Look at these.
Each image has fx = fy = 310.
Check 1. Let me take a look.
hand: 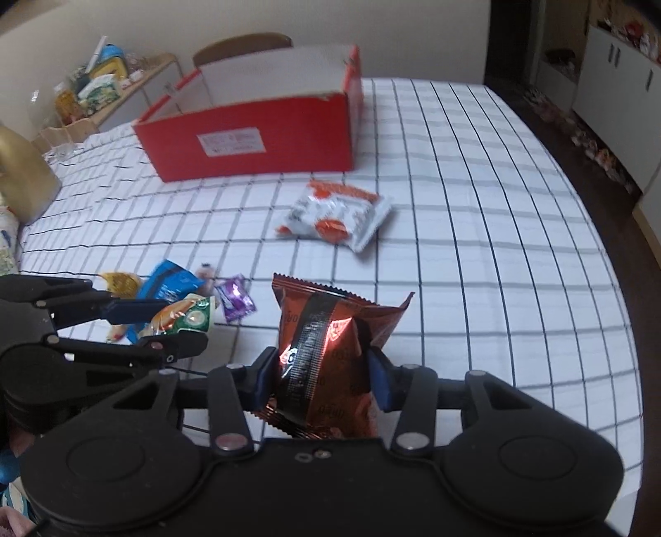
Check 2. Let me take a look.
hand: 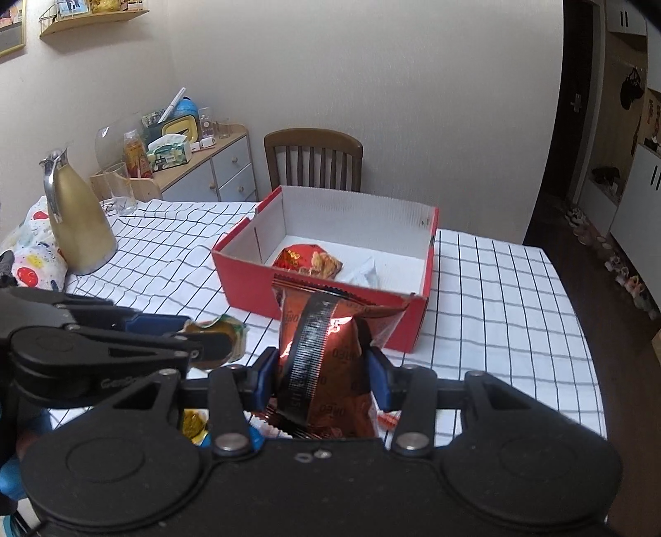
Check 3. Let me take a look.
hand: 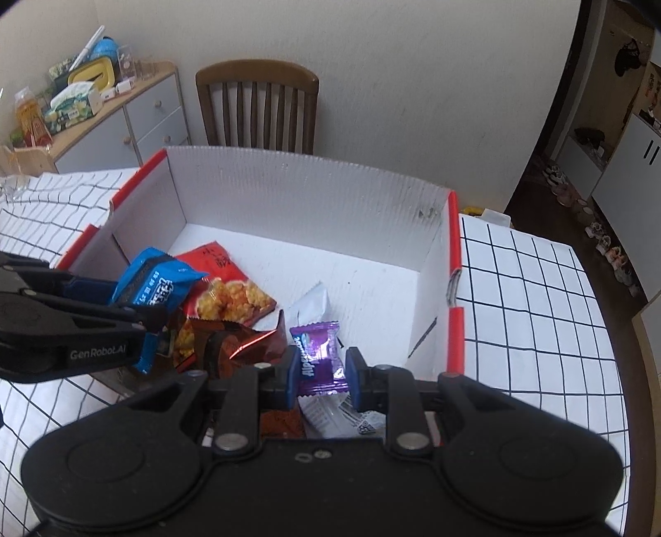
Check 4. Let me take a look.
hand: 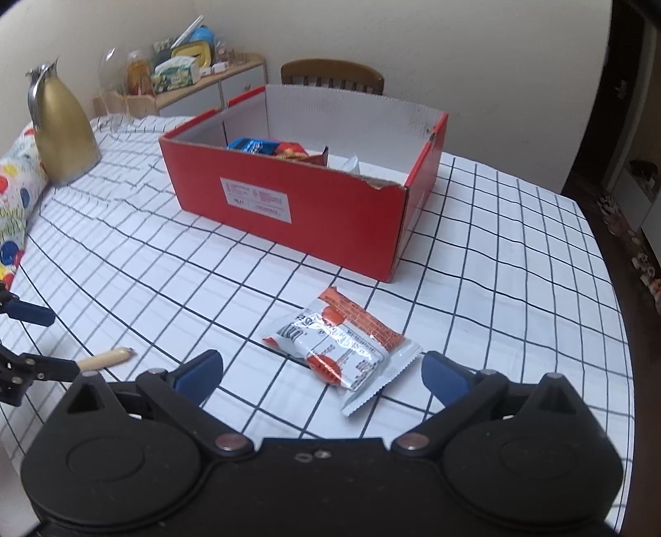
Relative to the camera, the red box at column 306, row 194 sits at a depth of 0.243 m.
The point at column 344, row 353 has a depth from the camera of 0.209 m.
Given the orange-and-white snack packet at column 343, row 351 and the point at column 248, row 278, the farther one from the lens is the point at column 248, row 278.
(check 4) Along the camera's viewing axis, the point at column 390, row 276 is 0.277 m out.
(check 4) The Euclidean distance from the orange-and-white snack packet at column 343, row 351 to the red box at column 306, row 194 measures 0.127 m.
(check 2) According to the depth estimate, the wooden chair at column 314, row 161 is 1.233 m from the camera.
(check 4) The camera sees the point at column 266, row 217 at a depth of 0.295 m.
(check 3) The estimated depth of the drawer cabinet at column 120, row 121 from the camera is 0.620 m.
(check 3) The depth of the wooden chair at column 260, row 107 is 0.900 m.
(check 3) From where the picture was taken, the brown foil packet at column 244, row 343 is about 0.178 m away.
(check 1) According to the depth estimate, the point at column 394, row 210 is 0.308 m from the camera.
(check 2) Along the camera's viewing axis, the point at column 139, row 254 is 0.586 m out.
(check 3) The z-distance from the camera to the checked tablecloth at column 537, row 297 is 0.302 m.
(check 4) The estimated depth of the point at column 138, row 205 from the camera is 0.381 m.
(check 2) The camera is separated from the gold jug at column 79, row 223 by 0.491 m.
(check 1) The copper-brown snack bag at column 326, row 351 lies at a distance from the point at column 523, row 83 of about 3.233 m.
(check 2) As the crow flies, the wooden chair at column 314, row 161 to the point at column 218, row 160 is 0.406 m.
